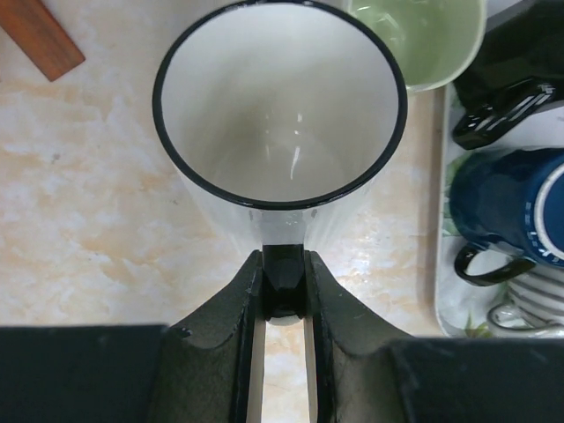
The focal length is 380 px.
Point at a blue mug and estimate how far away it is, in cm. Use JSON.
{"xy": [542, 200], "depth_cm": 24.2}
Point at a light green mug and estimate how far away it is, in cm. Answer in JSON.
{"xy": [431, 30], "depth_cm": 26.5}
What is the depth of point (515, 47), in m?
0.245
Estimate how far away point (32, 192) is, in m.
0.273
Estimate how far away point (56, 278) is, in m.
0.283
